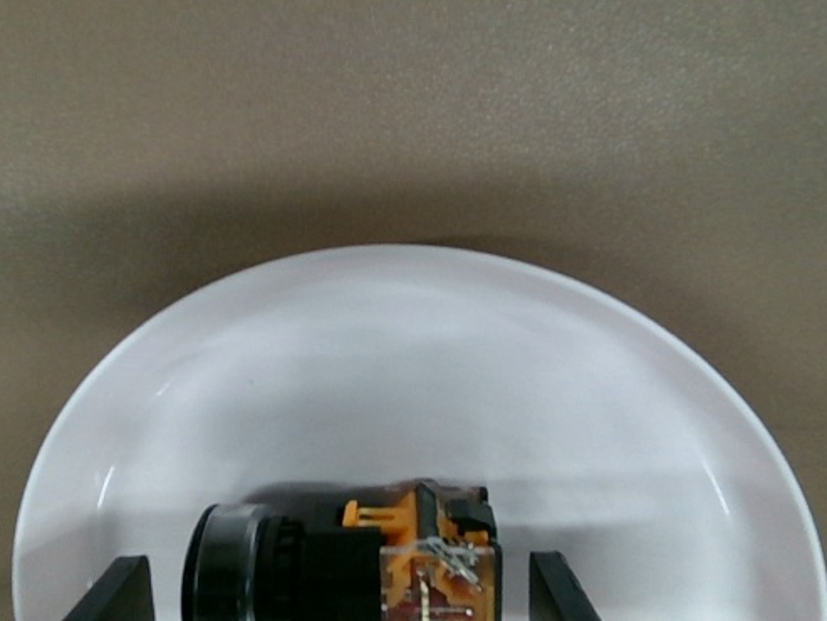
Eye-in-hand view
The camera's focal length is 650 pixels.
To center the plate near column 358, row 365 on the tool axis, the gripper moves 0.5 centimeters to the right and 5.3 centimeters up.
